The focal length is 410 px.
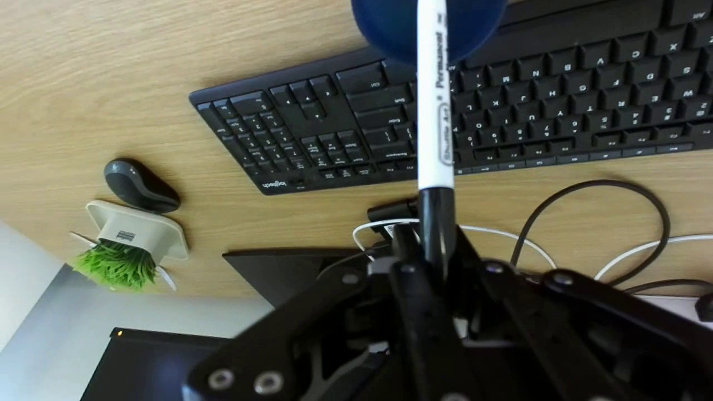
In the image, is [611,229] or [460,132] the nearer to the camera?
[460,132]

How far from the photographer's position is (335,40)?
0.328 metres

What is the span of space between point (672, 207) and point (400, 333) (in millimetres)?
428

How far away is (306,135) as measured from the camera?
0.387 metres

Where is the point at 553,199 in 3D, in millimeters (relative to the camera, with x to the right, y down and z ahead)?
(203, -3, 420)

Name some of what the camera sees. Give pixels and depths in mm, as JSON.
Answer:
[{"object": "cup", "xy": [384, 28], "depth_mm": 227}, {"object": "marker", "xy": [434, 112], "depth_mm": 144}]

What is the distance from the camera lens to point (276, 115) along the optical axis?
374mm

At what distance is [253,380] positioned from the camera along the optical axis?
0.273 feet

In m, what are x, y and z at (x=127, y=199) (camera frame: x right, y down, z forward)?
(-0.292, -0.003, 0.525)

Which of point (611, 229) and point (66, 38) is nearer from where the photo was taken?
point (66, 38)

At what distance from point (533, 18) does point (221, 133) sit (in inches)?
11.46

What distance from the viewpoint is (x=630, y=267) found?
1.611 feet

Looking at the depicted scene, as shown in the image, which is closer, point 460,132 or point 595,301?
point 595,301

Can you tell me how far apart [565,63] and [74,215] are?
72.0 centimetres

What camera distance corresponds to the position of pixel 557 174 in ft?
1.297

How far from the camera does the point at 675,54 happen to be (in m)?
0.267

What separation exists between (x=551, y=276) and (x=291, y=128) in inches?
11.87

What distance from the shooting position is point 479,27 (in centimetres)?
22.0
